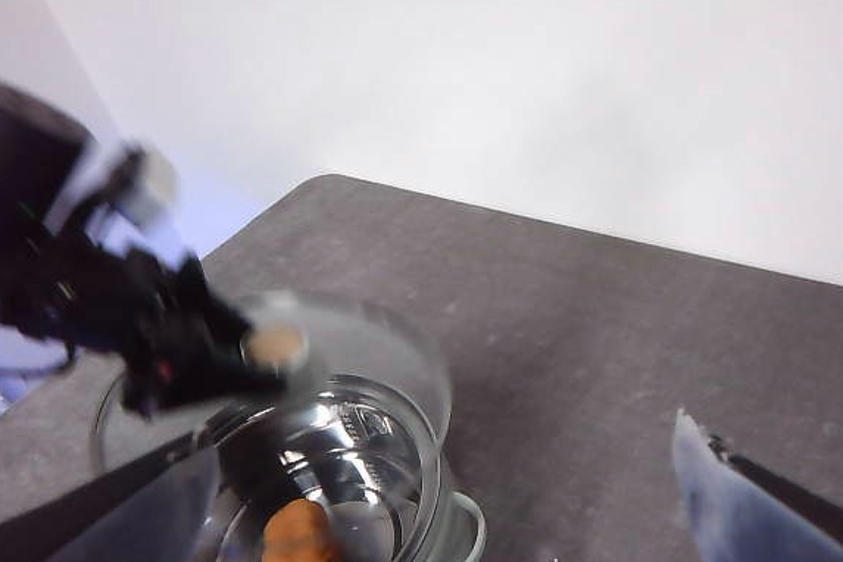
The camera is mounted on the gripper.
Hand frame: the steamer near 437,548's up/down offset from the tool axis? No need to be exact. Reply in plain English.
In the tool frame, the up-or-down offset from the tool line to the steamer near 437,548 is 21 cm down.
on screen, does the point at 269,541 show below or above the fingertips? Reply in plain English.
In the photo, the point at 269,541 is below the fingertips.
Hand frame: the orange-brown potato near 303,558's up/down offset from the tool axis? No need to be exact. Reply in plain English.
In the tool frame, the up-or-down offset from the tool line to the orange-brown potato near 303,558 is 24 cm down.
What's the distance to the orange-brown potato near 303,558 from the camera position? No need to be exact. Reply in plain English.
The estimated depth of the orange-brown potato near 303,558 from the camera is 45 cm.
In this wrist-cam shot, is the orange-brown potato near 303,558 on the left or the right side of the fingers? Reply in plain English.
Compared with the jaws, the orange-brown potato near 303,558 is off to the left.
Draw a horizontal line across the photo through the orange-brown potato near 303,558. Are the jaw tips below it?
No.
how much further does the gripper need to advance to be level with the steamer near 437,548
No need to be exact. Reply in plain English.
In the gripper's forward direction, the gap from the tips to the steamer near 437,548 measures 21 cm.
